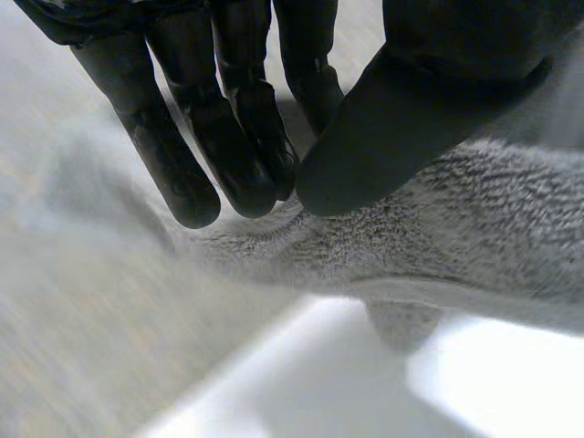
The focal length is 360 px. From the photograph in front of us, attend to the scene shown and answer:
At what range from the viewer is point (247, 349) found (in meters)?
0.605

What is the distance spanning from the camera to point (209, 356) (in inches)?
25.89

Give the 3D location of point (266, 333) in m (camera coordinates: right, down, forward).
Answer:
(-0.045, 0.192, 0.617)

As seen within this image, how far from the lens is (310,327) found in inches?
21.54

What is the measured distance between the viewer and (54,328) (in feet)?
1.915

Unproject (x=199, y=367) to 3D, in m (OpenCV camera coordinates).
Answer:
(-0.171, 0.265, 0.651)

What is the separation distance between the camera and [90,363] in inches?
23.61

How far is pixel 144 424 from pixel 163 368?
0.090m

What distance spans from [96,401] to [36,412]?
85mm

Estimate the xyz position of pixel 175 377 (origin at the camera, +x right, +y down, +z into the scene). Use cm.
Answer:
(-21.1, 27.9, 64.0)

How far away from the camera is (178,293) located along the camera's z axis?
2.110 feet

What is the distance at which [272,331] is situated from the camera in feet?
1.993

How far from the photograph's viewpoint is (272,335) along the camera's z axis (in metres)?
0.597

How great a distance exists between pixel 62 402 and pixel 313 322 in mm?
438

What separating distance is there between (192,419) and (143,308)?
209mm

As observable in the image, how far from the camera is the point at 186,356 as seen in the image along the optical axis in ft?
2.123

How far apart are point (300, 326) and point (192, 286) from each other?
0.217 meters

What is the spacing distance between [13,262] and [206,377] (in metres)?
0.363
